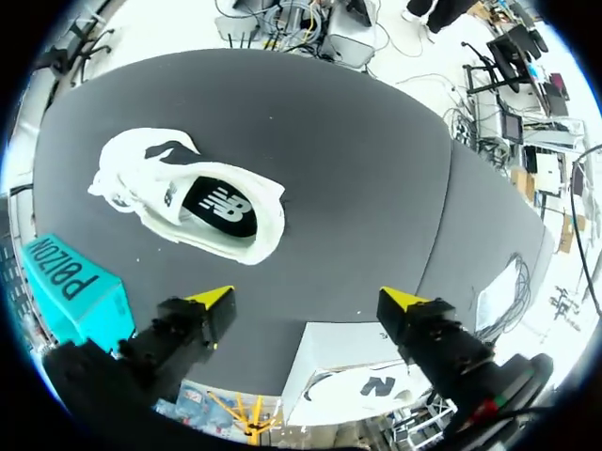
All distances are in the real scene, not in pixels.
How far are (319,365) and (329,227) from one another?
0.193 m

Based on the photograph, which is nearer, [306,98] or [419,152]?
[306,98]

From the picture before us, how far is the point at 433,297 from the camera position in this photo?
340mm

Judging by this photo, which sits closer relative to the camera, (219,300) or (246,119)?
(219,300)

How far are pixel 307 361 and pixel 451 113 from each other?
172.0 cm

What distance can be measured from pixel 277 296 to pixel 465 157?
0.440 meters

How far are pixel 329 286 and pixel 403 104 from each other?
0.315 metres

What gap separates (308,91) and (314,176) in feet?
0.397

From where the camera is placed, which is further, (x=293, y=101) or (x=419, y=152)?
(x=419, y=152)

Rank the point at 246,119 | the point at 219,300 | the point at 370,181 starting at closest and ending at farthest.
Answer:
the point at 219,300 < the point at 246,119 < the point at 370,181

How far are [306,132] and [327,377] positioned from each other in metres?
0.461

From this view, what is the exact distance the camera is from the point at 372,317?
1.056 ft

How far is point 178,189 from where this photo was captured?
147mm

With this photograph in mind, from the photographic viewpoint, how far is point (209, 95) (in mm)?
210

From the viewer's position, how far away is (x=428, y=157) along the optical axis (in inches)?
10.78

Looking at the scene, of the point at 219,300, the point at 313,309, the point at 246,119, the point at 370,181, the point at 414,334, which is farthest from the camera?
the point at 313,309

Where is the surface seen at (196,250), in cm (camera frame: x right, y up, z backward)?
(-15.6, -4.2, -25.4)

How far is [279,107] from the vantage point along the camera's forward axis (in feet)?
0.752

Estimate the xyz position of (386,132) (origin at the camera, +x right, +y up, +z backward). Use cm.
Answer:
(12.1, 13.1, -25.6)

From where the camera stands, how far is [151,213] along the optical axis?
0.475 feet

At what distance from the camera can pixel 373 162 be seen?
263 millimetres

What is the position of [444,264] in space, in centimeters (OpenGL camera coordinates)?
(28.6, -8.9, -32.6)

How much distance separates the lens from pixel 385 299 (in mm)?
92
